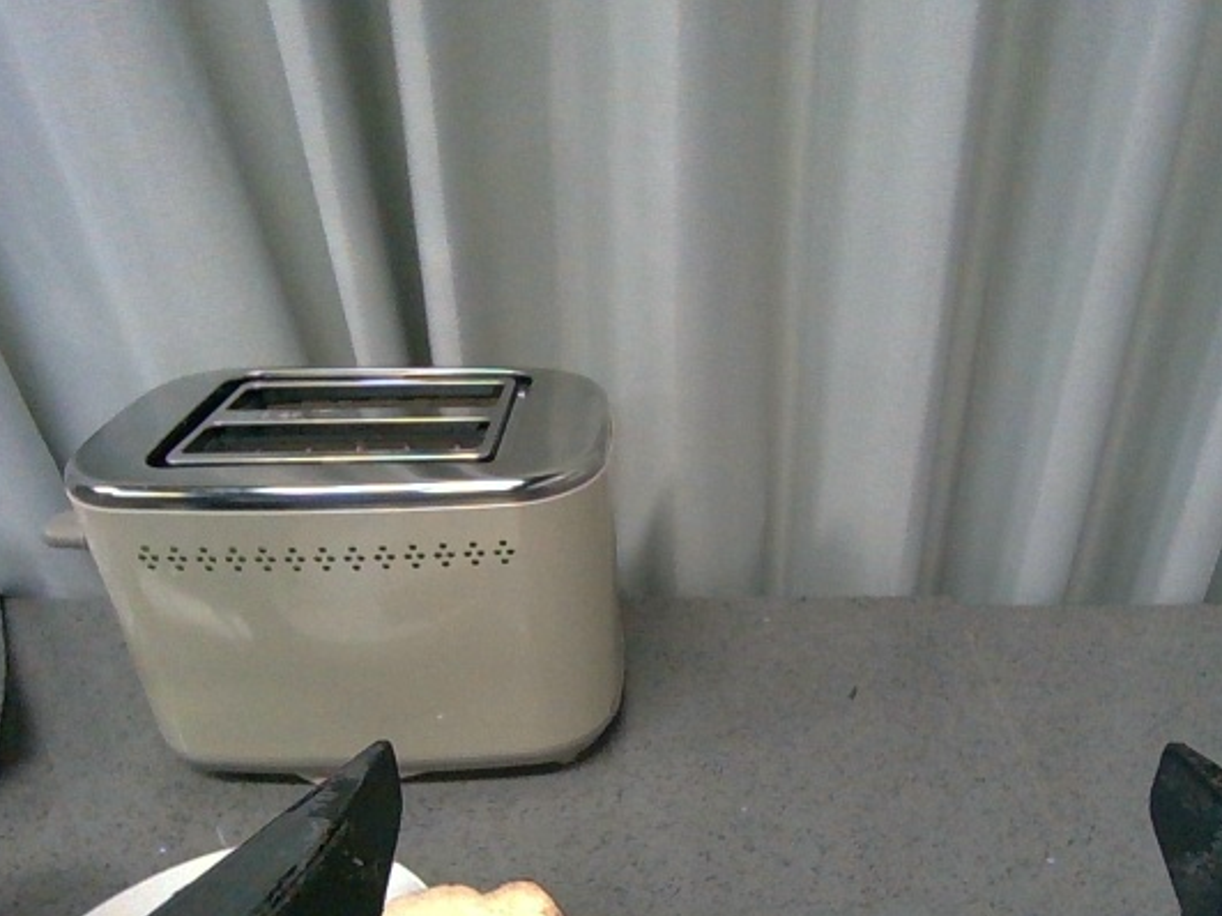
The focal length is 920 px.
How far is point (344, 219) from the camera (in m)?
0.536
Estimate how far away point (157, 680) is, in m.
0.456
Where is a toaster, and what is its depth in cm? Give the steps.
Location: (346, 560)
Edge pixels: (105, 580), (614, 563)
Apparent size = √((614 − 105)² + (580 − 563)²) = 509 px
Physical size ≈ 23.8 cm
Distance = focal length × physical size / apparent size = 920 × 23.8 / 509 = 43.0 cm
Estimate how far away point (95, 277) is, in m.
0.560
